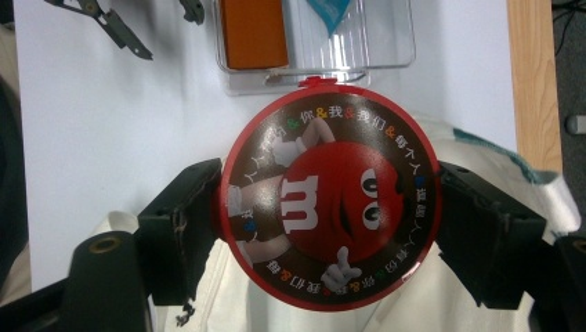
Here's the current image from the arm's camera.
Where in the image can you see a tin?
(331, 199)
